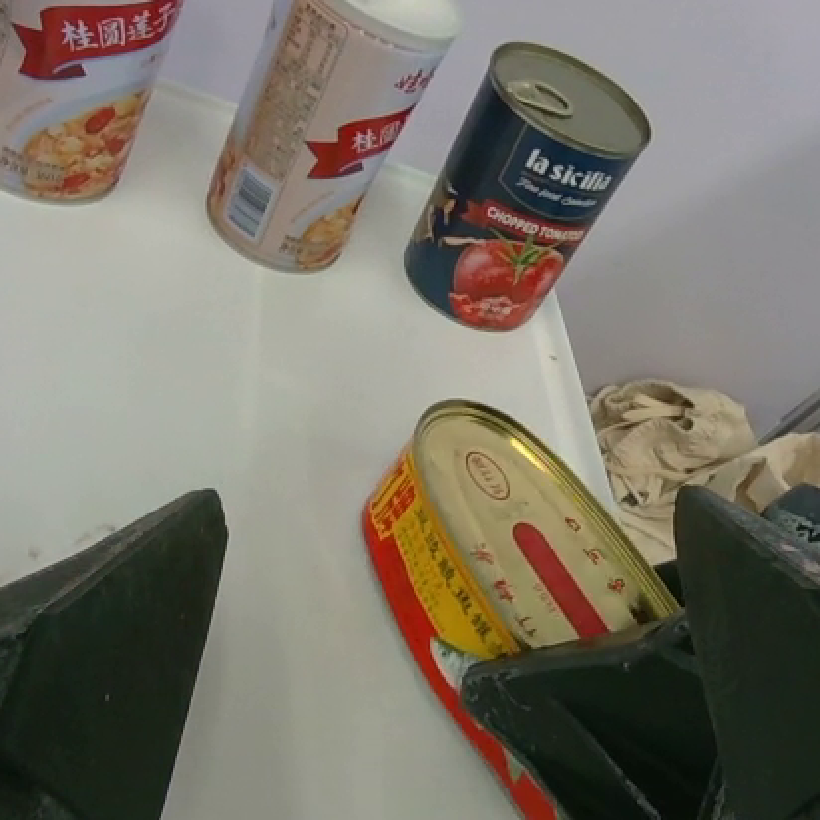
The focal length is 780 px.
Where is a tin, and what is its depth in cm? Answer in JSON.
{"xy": [496, 554], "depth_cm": 23.4}
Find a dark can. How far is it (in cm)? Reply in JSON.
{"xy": [554, 136], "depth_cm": 30.2}
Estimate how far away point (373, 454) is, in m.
0.296
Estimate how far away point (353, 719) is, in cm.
22.8
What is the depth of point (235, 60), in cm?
50.5
